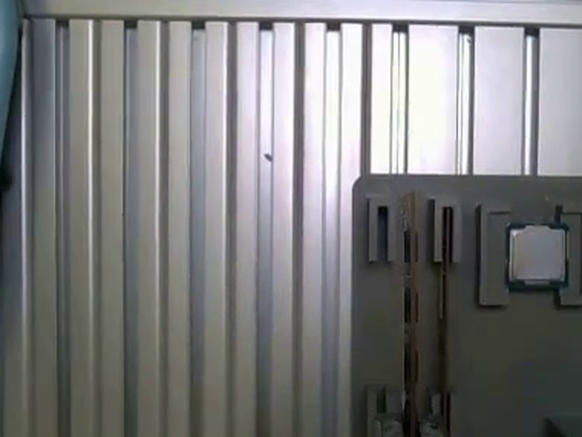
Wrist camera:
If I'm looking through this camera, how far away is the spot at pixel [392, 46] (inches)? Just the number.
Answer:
14.1
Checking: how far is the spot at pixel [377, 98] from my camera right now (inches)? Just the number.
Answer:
14.1
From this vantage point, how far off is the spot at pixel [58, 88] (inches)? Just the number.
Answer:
14.9
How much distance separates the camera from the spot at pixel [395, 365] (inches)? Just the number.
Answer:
13.6
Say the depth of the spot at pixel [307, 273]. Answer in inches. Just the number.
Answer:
14.2
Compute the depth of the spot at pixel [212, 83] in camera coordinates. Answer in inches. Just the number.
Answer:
14.5
